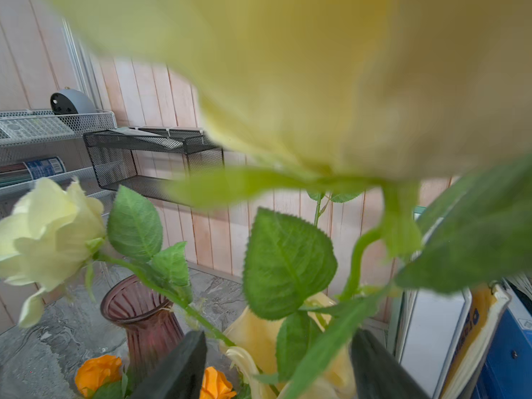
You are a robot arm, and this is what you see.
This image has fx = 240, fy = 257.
Q: Give the end-effector-frame move to the cream rose @ (37,243), all three parts.
(a) right 5.8 inches, up 0.2 inches, forward 2.2 inches
(b) left 5.8 inches, up 0.2 inches, forward 2.2 inches
A: (b) left 5.8 inches, up 0.2 inches, forward 2.2 inches
